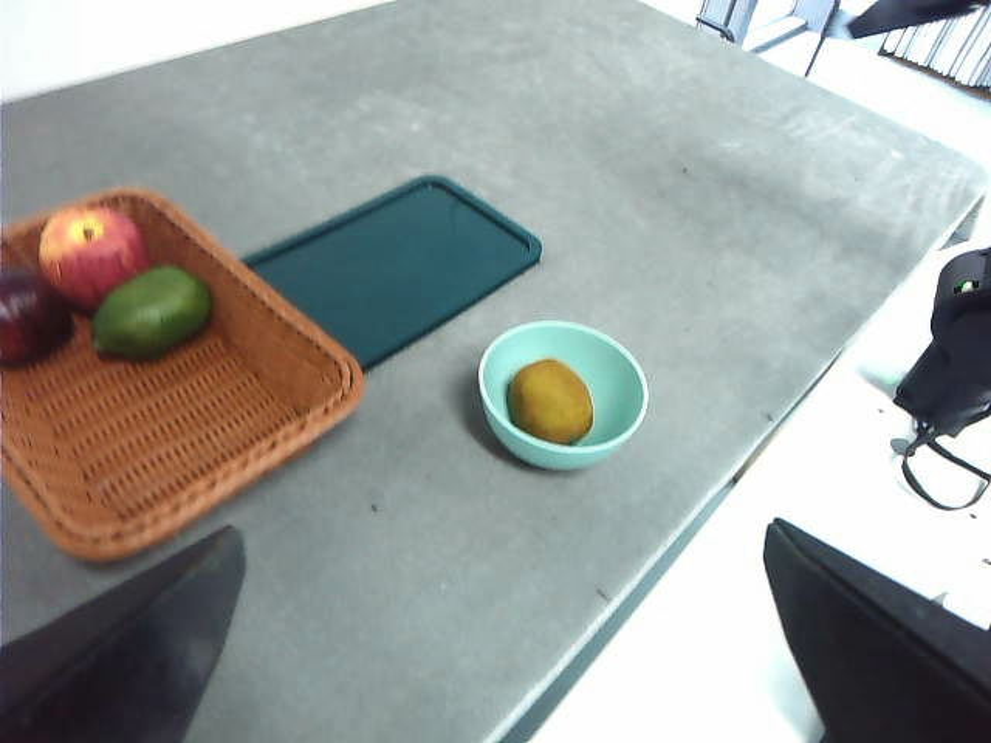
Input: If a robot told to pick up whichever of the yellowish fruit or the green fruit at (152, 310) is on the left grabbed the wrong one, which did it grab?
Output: the yellowish fruit
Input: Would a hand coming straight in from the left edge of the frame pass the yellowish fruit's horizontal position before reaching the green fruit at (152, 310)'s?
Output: no
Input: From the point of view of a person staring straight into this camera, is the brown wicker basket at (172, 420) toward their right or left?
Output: right
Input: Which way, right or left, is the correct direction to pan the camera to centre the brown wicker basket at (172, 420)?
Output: left
